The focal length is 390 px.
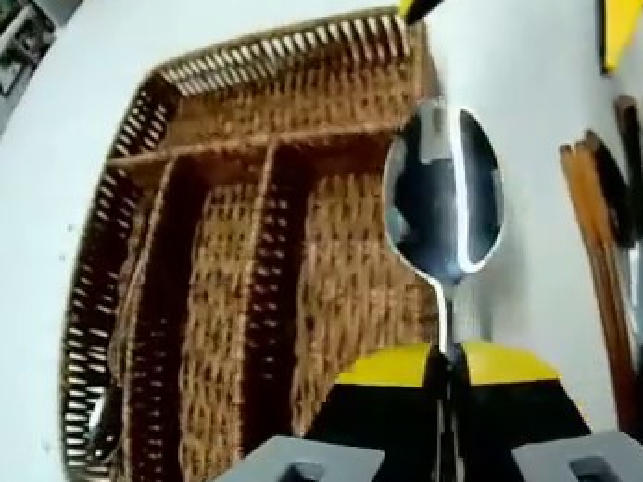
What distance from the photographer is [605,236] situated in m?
0.16

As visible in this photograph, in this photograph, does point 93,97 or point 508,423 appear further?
point 93,97

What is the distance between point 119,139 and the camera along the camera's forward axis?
0.28 metres

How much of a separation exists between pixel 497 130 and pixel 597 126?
0.06 metres

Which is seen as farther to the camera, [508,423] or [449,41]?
[449,41]

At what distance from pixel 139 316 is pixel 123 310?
69 mm

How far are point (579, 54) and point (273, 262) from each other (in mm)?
241

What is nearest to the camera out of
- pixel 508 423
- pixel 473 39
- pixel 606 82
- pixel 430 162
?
pixel 508 423

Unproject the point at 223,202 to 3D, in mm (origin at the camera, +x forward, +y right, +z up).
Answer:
(266, -68, 24)

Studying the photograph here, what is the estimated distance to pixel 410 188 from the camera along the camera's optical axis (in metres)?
0.14

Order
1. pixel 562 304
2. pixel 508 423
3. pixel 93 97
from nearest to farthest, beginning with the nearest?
pixel 508 423 < pixel 562 304 < pixel 93 97

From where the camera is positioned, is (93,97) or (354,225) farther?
(93,97)

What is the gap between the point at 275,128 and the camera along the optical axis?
0.27m

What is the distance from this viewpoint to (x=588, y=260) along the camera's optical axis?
0.549 ft

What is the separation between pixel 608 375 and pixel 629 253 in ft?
0.21

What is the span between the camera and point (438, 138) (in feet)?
0.44

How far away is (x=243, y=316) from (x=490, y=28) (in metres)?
0.26

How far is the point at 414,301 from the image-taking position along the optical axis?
192mm

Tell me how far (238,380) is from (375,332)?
72 mm

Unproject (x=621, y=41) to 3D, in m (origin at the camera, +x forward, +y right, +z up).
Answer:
(0.090, 0.098, 0.065)

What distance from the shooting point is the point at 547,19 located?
224 mm

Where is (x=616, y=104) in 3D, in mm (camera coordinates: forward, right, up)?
(181, 178, 80)

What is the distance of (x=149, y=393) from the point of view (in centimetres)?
21.5
